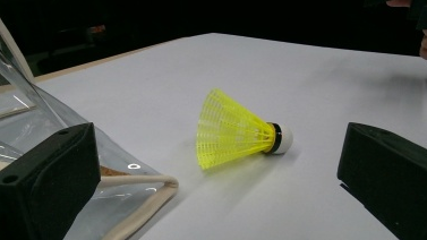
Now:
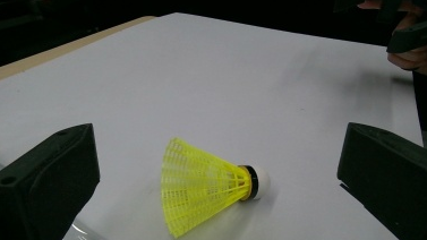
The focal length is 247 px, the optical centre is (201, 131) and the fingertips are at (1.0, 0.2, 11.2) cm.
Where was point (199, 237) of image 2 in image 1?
[227, 176]
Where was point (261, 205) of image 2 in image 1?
[283, 160]
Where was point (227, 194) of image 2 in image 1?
[252, 144]
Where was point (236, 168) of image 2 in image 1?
[264, 124]
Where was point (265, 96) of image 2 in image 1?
[292, 89]
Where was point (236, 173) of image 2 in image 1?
[263, 128]
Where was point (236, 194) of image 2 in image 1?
[260, 145]
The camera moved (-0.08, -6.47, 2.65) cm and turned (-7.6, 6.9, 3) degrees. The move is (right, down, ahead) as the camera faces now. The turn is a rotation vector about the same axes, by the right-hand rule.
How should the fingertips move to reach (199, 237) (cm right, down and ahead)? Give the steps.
Same point in image 1: (227, 176)
Lens distortion: small
With the camera's turn undone = (227, 176) rotated by (7.6, -6.9, -3) degrees = (198, 142)
Shift in y = 142 − 237 = -95 px
Pixels from centre = 142 − 131 = 11 px
Depth = (focal length × move down − pixels from centre × move ahead) / shift = (247 × (-6.47) − 11 × 2.65) / (-95) = (-1598.09 − 29.15) / (-95) = -1627.24 / (-95) = 17.1 cm
Right of the camera = (x − centre x) × depth / focal length = (199 − 201) × 17.1 / 247 = -0.1 cm
Down from the camera = (y − centre y) × depth / focal length = (237 − 131) × 17.1 / 247 = 7.3 cm
Offset = (right, down, depth) − fingertips = (-0.1, 7.3, 17.1) − (1.0, 0.2, 11.2) = (-1.1, 7.1, 5.9) cm
If I closed now, would that point be between the fingertips? no
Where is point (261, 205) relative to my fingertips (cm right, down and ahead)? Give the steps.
Same point in image 1: (283, 160)
Lens distortion: small
With the camera's turn undone = (283, 160) rotated by (7.6, -6.9, -3) degrees = (251, 123)
Shift in y = 123 − 205 = -82 px
Pixels from centre = 123 − 131 = -8 px
Depth = (focal length × move down − pixels from centre × move ahead) / shift = (247 × (-6.47) − (-8) × 2.65) / (-82) = (-1598.09 − (-21.2)) / (-82) = -1576.89 / (-82) = 19.2 cm
Right of the camera = (x − centre x) × depth / focal length = (261 − 201) × 19.2 / 247 = 4.7 cm
Down from the camera = (y − centre y) × depth / focal length = (205 − 131) × 19.2 / 247 = 5.8 cm
Offset = (right, down, depth) − fingertips = (4.7, 5.8, 19.2) − (1.0, 0.2, 11.2) = (3.7, 5.6, 8.0) cm
If I closed now, would that point be between the fingertips? no
